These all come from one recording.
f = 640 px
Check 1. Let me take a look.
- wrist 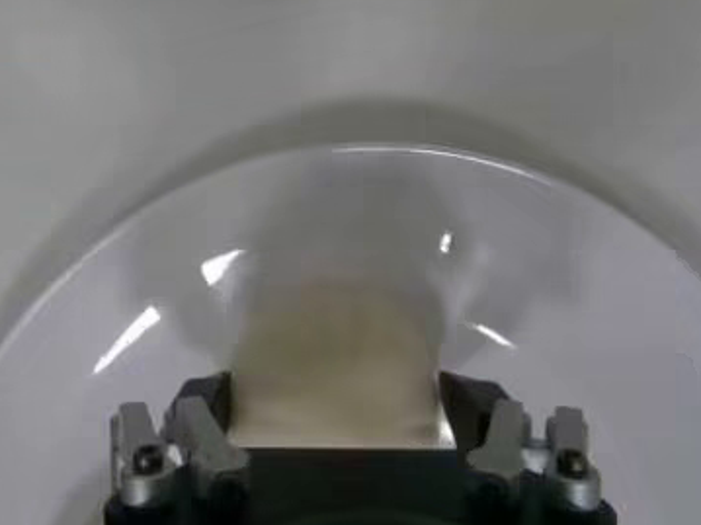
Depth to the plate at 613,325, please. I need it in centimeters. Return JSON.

{"estimate_cm": 24.4}

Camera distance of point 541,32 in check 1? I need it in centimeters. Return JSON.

{"estimate_cm": 25.6}

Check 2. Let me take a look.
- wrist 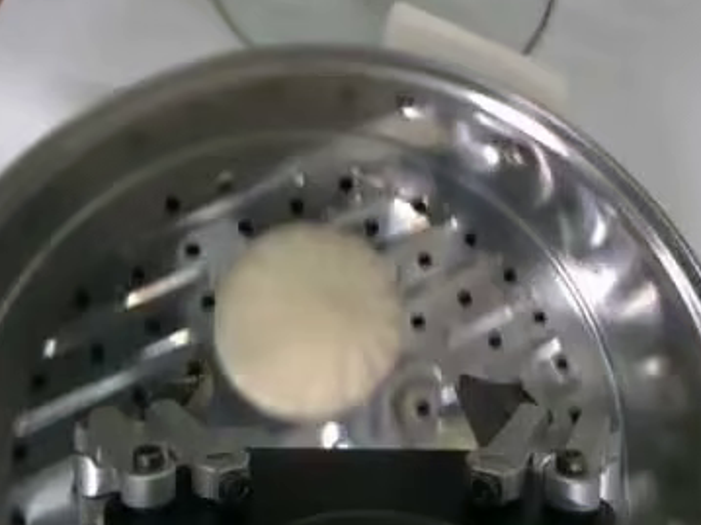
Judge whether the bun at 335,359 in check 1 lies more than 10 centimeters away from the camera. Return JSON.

{"estimate": true}

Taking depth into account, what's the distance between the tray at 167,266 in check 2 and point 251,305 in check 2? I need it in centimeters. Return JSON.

{"estimate_cm": 5.3}

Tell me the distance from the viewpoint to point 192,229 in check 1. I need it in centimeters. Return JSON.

{"estimate_cm": 22.6}

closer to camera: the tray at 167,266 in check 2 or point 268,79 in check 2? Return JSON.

{"estimate": "point 268,79 in check 2"}

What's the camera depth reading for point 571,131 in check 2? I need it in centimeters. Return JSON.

{"estimate_cm": 23.5}

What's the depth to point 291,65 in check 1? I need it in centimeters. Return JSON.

{"estimate_cm": 24.9}

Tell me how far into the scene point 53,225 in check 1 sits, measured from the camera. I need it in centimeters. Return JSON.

{"estimate_cm": 24.1}

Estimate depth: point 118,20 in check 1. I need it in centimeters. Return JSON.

{"estimate_cm": 24.5}

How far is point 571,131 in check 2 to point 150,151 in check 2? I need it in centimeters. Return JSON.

{"estimate_cm": 16.1}

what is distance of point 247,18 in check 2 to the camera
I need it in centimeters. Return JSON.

{"estimate_cm": 44.1}

